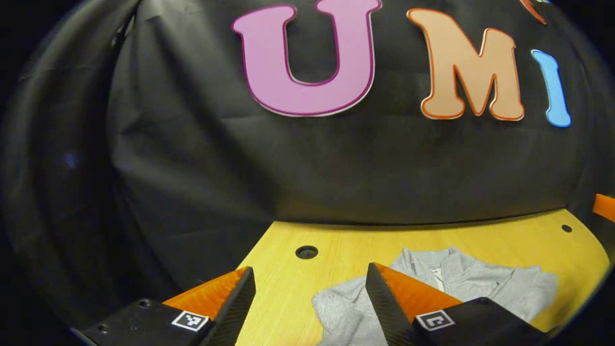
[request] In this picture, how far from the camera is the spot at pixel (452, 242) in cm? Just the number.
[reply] 42.0
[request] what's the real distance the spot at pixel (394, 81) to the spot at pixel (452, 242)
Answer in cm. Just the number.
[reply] 44.6
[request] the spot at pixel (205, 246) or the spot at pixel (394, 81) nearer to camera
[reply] spot at pixel (394, 81)
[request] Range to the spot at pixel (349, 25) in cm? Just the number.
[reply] 33.8
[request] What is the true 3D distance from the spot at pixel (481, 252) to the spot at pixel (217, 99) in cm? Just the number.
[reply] 74.3
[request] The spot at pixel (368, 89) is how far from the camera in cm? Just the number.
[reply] 38.7
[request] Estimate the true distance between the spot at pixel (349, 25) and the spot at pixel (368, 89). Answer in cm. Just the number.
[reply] 16.4
